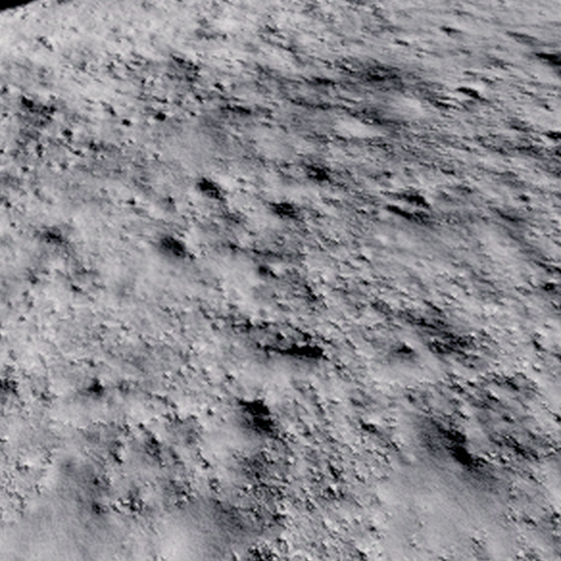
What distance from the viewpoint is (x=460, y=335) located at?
8304 millimetres

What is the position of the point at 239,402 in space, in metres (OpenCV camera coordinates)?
(-0.45, 1.46, 8.54)

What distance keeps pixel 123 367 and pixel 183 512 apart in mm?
2405

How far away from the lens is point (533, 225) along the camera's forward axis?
937 cm

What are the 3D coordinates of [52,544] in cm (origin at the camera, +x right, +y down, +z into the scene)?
(-230, 267, 784)

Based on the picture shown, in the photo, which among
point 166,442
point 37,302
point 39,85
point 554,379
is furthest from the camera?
point 39,85

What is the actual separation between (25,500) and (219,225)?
4.82 metres

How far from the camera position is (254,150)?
12881 mm

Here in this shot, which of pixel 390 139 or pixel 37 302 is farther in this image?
pixel 390 139

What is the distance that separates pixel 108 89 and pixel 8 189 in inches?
168

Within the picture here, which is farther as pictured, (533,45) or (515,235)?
(533,45)

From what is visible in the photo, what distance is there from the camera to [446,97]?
12.8 m

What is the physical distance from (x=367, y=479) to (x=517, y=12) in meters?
13.6

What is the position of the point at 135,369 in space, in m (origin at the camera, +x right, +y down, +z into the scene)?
(-1.87, 1.10, 9.32)

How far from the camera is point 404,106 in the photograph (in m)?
12.9

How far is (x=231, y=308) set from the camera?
9759 mm

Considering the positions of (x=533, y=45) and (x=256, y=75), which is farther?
(x=256, y=75)

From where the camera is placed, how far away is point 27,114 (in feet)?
51.5

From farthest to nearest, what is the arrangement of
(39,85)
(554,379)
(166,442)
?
(39,85) → (166,442) → (554,379)

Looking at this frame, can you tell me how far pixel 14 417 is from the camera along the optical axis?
9199 millimetres

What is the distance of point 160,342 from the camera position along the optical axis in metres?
9.57

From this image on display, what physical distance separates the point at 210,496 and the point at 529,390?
386 cm

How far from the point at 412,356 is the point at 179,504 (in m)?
3.15
